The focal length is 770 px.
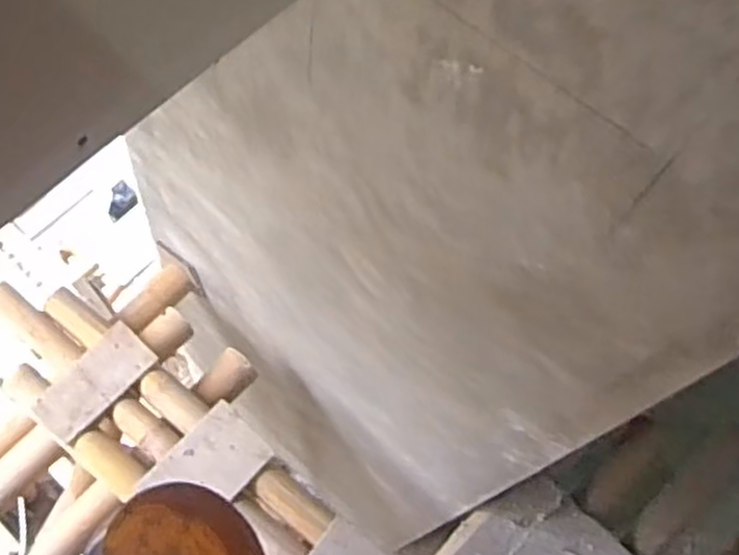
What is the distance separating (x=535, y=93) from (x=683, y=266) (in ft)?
0.601

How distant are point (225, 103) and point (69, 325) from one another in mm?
836

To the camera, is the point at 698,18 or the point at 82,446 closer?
the point at 698,18

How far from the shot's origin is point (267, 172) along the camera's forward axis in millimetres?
1129

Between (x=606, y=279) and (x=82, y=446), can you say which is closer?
(x=606, y=279)

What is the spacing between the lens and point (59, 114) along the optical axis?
0.481 meters

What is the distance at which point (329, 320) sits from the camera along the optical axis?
1.405 meters

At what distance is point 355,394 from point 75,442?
60.3 cm

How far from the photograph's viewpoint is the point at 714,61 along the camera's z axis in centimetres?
49.7

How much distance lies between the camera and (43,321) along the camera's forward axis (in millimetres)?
1627

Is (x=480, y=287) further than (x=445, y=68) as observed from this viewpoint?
Yes

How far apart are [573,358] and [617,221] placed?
253 mm

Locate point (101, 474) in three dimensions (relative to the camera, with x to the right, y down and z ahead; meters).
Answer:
(-0.576, 0.422, 1.608)

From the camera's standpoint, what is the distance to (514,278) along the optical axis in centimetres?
83.3

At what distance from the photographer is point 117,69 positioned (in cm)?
50.0

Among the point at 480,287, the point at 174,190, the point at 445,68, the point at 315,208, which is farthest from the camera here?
the point at 174,190

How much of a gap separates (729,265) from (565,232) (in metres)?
0.144

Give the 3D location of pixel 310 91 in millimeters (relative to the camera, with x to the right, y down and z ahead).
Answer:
(-66, -203, 845)

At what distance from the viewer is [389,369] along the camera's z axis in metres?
1.362

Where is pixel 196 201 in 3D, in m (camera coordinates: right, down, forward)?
(-0.334, -0.147, 1.460)

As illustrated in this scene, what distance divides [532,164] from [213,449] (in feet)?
3.601

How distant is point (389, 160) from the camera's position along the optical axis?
84.0 cm

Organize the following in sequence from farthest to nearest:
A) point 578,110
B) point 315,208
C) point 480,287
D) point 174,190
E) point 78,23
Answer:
point 174,190, point 315,208, point 480,287, point 578,110, point 78,23
